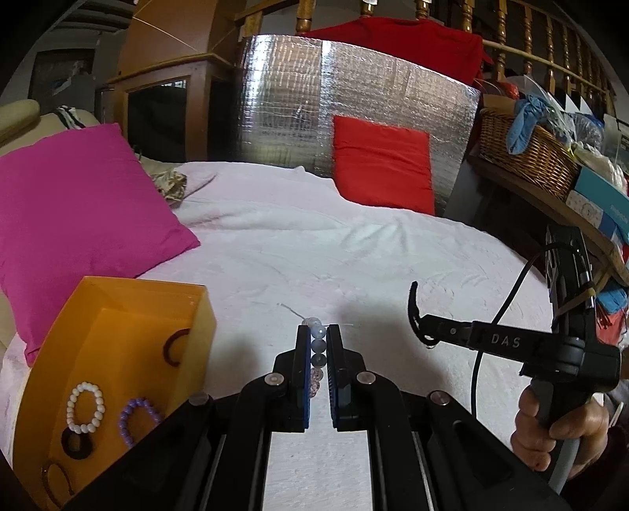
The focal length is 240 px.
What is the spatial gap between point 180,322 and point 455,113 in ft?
3.85

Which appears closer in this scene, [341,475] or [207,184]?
[341,475]

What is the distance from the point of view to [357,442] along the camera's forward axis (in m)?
0.18

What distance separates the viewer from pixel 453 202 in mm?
1031

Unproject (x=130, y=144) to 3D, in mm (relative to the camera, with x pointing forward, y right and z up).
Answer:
(619, -690, 475)

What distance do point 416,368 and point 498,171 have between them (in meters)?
0.90

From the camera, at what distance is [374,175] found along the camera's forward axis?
770 millimetres

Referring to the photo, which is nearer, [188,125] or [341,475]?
[341,475]

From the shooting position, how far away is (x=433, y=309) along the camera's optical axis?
1.116 feet

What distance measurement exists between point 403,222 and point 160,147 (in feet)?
2.82

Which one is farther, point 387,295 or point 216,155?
point 216,155

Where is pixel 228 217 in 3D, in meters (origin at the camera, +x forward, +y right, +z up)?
(0.501, -0.187, 0.116)

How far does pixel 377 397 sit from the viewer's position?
6.7cm

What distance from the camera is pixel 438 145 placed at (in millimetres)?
855

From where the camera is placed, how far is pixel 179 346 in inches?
9.10

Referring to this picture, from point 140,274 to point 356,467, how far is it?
15.70 inches

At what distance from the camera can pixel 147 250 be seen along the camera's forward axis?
0.33 m
